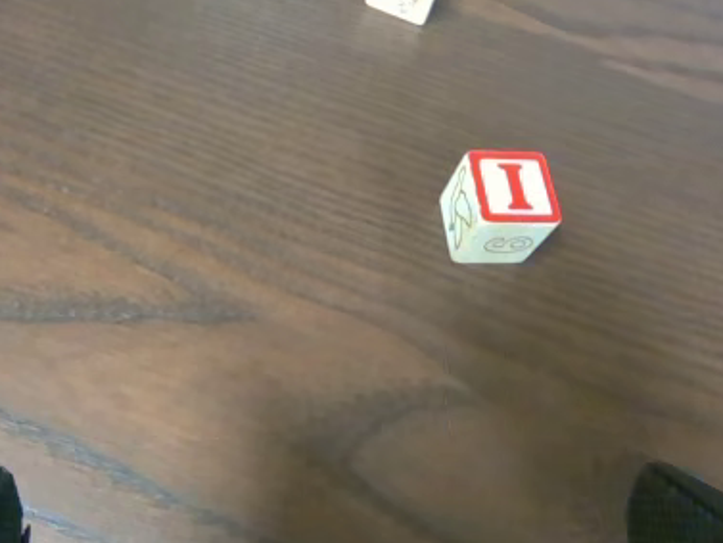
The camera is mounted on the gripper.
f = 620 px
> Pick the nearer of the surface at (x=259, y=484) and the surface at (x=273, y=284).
The surface at (x=259, y=484)
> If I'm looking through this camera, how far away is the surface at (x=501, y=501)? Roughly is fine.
Around 20 cm
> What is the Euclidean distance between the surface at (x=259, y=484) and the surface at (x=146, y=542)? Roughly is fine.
Around 4 cm
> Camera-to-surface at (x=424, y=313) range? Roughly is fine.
Around 23 cm
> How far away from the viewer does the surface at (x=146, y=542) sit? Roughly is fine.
Around 17 cm
